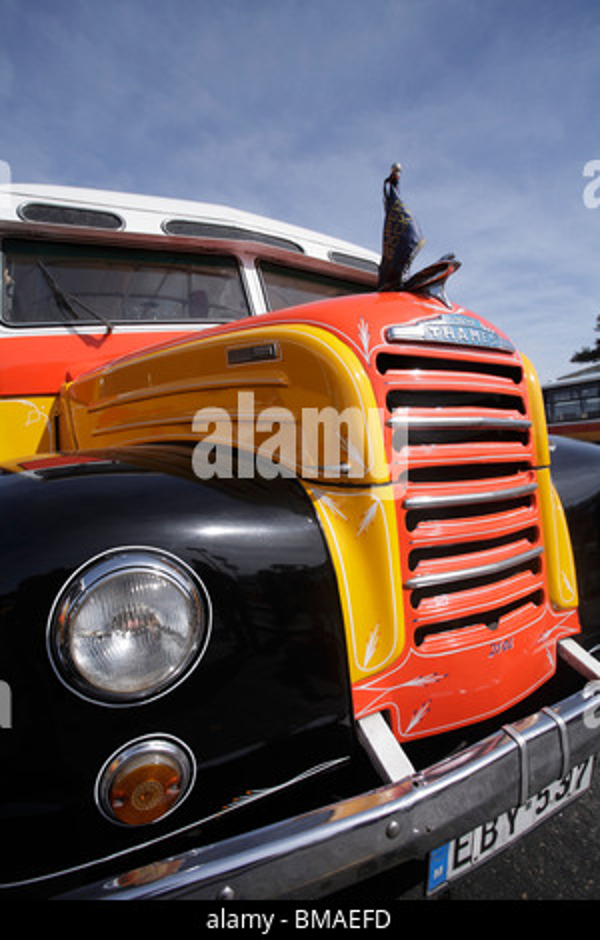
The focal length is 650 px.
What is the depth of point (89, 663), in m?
0.798
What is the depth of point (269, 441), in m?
1.160
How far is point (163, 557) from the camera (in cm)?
85.8
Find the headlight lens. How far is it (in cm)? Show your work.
Location: (129, 627)
Edge pixels: (61, 675), (197, 579)
Size in pixels = √((197 - 61)² + (675 - 579)²) = 166 px
Actual size ≈ 20.9 cm
Depth = focal length · actual size / size in pixels = 650 · 20.9 / 166 = 81.8 cm
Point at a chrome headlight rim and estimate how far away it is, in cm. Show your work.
Location: (95, 579)
Edge pixels: (67, 687), (177, 557)
Size in pixels = √((177 - 67)² + (687 - 557)²) = 170 px
Actual size ≈ 21.4 cm
Depth = focal length · actual size / size in pixels = 650 · 21.4 / 170 = 81.8 cm
